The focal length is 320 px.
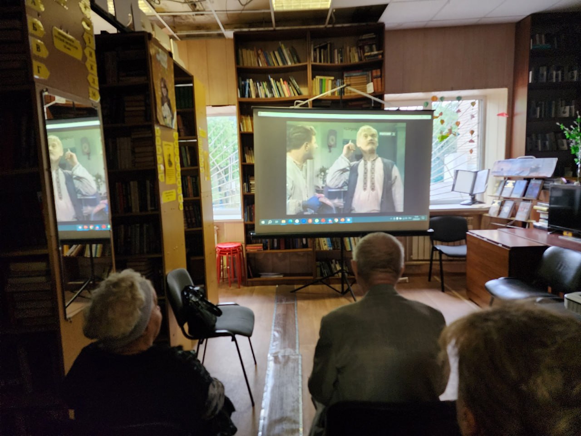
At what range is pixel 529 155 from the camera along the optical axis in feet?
13.0

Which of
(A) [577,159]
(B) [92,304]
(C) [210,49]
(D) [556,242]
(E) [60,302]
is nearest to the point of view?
(B) [92,304]

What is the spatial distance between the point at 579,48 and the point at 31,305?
5699mm

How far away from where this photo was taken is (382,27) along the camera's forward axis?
12.2ft

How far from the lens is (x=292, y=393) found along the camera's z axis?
2133mm

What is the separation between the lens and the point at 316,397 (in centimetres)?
119

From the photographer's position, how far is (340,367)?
1106 millimetres

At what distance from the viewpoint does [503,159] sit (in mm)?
4160

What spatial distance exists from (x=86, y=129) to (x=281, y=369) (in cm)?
204

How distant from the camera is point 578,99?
394 centimetres

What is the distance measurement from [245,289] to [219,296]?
35 cm

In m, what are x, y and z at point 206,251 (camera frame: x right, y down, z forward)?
(-0.85, 0.34, 3.23)

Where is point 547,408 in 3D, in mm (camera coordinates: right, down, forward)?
(370, 274, 464)

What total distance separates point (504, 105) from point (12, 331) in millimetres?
5176

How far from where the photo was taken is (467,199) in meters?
4.57

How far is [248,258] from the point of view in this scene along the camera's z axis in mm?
4227

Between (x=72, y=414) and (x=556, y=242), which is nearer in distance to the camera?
(x=72, y=414)

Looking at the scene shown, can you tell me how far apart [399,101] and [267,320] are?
3.37m

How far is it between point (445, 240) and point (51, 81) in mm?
3982

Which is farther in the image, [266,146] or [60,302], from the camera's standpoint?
[266,146]

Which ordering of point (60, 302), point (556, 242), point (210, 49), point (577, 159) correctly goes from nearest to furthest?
point (60, 302) → point (556, 242) → point (577, 159) → point (210, 49)

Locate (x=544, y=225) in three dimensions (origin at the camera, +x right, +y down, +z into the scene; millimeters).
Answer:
(2601, 81, 3293)

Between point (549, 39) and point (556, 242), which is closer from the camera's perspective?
point (556, 242)
